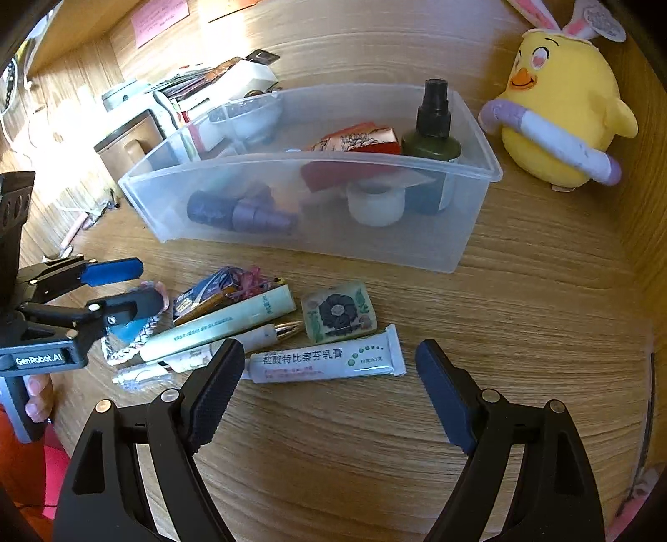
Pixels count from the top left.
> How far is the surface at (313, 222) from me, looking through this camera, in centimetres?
The depth is 14.4 cm.
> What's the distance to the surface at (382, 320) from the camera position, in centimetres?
13.4 cm, roughly.
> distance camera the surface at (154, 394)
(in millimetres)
Its depth is about 122 mm.
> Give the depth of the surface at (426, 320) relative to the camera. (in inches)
Roughly 5.1 in from the viewpoint.
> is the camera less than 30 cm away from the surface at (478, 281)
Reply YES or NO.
YES
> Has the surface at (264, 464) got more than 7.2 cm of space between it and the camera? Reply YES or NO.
YES
